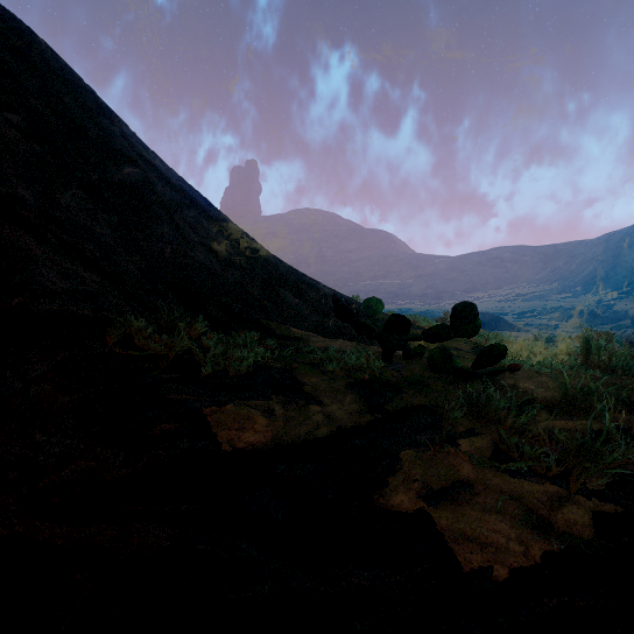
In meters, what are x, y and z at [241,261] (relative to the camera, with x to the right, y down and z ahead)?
(-0.92, -0.67, 4.54)

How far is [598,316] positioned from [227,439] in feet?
203

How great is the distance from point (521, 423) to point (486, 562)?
72cm

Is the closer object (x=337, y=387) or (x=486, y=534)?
(x=486, y=534)

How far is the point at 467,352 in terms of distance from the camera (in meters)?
5.10

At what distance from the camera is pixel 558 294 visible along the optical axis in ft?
228

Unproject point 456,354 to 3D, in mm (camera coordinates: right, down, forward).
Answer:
(1795, 493, 4854)

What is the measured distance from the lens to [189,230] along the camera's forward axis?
4151 millimetres

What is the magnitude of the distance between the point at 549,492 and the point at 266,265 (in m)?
4.21

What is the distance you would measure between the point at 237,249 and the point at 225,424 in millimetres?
3272

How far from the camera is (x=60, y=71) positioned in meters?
4.34

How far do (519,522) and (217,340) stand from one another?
1944 mm

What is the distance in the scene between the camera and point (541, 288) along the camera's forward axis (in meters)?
76.7

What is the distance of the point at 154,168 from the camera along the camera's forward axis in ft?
14.7

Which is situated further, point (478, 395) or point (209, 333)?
point (209, 333)

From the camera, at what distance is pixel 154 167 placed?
4503 millimetres

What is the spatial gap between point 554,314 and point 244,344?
62.5 meters

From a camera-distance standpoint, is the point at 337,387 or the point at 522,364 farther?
the point at 522,364

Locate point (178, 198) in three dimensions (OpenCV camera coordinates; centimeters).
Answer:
(-164, -140, 444)

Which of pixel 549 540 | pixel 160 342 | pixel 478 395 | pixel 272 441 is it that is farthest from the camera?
pixel 160 342

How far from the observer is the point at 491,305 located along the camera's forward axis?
71.3m

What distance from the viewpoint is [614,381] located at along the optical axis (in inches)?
92.2

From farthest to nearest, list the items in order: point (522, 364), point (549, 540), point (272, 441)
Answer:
point (522, 364), point (272, 441), point (549, 540)
